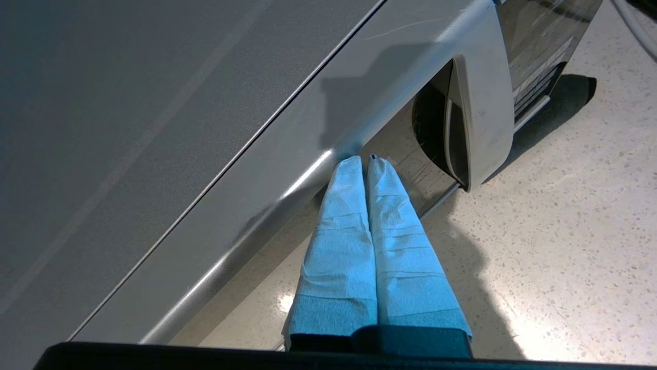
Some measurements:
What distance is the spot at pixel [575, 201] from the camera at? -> 328 millimeters.
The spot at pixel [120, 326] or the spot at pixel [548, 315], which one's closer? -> The spot at pixel [120, 326].
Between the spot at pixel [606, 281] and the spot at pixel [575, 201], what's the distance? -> 79 millimeters.
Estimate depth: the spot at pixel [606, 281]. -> 307 millimeters.
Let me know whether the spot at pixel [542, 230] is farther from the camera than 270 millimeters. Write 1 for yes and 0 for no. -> 1
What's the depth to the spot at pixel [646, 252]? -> 300 millimeters.
